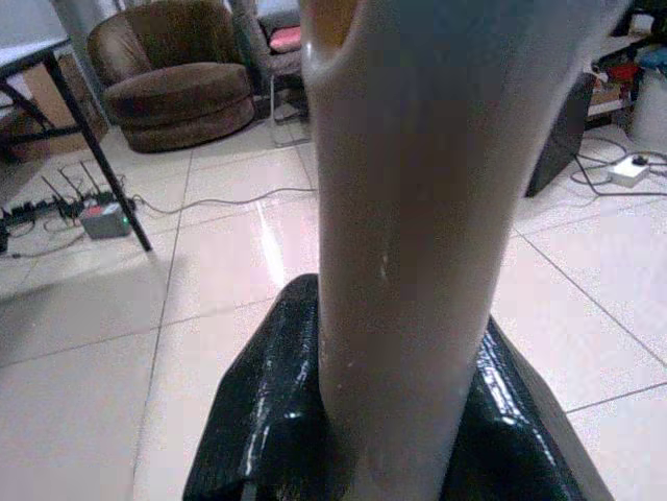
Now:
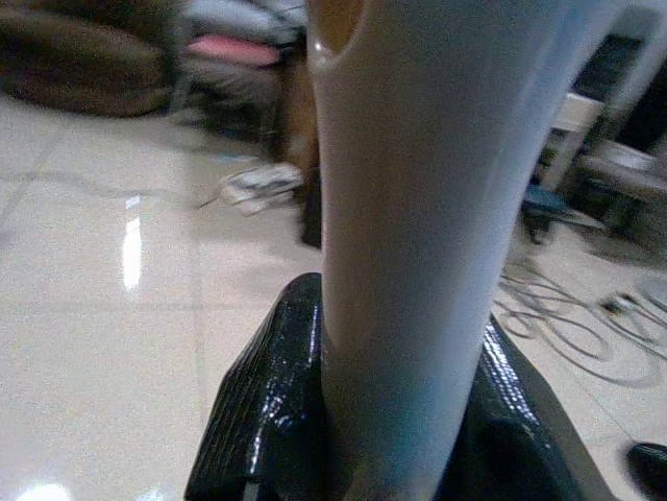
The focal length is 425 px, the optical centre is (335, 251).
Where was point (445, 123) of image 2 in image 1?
on the gripper
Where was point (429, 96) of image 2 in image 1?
on the gripper
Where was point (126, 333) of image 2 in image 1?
hidden
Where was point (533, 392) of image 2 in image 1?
on the gripper
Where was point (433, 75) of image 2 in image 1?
on the gripper
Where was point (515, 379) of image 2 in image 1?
on the gripper
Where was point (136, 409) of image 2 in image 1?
hidden
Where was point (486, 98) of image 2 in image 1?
on the gripper
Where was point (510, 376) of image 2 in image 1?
on the gripper
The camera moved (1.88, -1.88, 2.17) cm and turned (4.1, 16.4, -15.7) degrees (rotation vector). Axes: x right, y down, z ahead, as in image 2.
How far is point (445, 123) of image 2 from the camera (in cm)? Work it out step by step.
Same point in image 1: it moves with the camera, so can't triangulate
Estimated depth ≈ 5.4 cm
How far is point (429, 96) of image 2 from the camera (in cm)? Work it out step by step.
Same point in image 1: it moves with the camera, so can't triangulate
Estimated depth ≈ 5.3 cm
